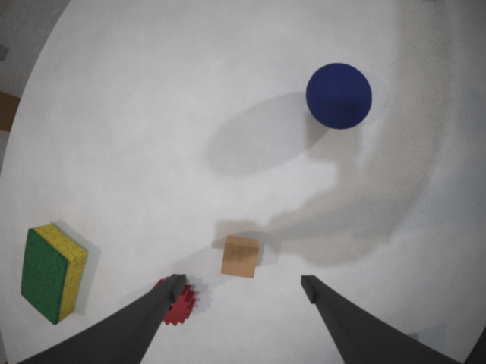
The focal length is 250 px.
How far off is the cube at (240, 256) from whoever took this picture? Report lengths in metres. 0.189 m
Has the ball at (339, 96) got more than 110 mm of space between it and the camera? yes
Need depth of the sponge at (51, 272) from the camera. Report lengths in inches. 7.2 in
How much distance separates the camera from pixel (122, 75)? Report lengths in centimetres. 21.8 cm
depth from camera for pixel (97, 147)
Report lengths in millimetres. 219 mm
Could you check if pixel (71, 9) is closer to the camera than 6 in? no
